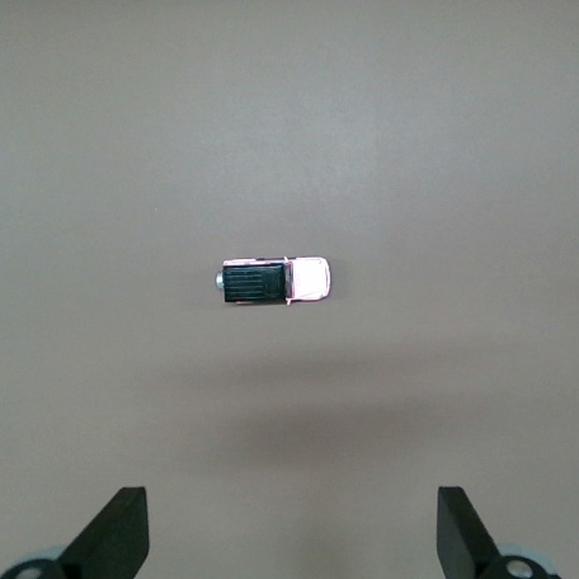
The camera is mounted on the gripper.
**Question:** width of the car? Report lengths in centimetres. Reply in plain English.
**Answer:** roughly 5.0 cm

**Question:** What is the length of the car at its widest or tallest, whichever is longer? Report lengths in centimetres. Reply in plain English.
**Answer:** Looks like 13.5 cm.

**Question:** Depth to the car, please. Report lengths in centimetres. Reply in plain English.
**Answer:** 56.5 cm.

